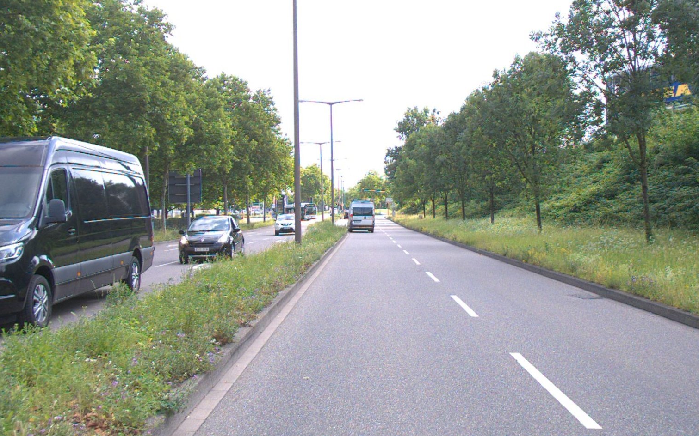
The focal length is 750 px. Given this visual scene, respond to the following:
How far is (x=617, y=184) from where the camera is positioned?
130ft

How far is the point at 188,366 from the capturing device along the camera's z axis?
596 cm

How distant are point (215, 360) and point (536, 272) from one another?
47.0ft

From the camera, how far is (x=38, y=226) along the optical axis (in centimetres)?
1086

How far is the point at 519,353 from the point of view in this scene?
8275 mm

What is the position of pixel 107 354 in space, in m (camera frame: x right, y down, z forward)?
(-2.09, 1.12, 6.56)

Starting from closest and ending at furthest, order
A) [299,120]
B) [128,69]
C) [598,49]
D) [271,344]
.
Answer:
[271,344]
[598,49]
[299,120]
[128,69]

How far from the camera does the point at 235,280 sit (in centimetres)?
1177

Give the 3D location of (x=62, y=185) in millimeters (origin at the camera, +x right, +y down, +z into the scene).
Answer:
(-4731, -512, 12554)

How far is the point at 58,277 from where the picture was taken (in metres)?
10.6

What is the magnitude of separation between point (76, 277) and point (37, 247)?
0.72 metres

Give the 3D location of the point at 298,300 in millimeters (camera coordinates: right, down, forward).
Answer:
(-907, 1411, 13410)

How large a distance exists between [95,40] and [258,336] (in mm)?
16727

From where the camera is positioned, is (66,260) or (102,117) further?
(102,117)

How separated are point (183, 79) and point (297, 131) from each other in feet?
55.6

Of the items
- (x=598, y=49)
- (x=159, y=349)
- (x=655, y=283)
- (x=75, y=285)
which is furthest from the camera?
(x=598, y=49)

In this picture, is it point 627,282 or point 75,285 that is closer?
point 75,285

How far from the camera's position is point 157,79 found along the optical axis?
39.2 metres

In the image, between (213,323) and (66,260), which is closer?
(213,323)

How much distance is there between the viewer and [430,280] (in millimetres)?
17600

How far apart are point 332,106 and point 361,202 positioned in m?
7.92

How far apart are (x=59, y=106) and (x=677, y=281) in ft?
108

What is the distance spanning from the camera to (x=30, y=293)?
1036 centimetres
